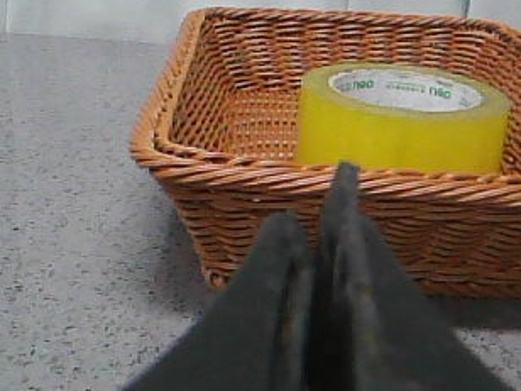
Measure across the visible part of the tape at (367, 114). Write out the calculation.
Actual span ≈ 10.4 cm
Edges: (298, 111), (506, 123)
Apparent span = √((506 − 298)² + (123 − 111)²) = 208 px
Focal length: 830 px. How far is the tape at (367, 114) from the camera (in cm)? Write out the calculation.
Depth = focal length × actual span ÷ apparent span = 830 × 10.4 ÷ 208 = 41.5 cm
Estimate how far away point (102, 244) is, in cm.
37.8
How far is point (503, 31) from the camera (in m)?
0.606
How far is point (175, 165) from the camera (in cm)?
30.0
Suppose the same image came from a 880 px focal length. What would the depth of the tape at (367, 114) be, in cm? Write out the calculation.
Depth = focal length × actual span ÷ apparent span = 880 × 10.4 ÷ 208 = 44.0 cm
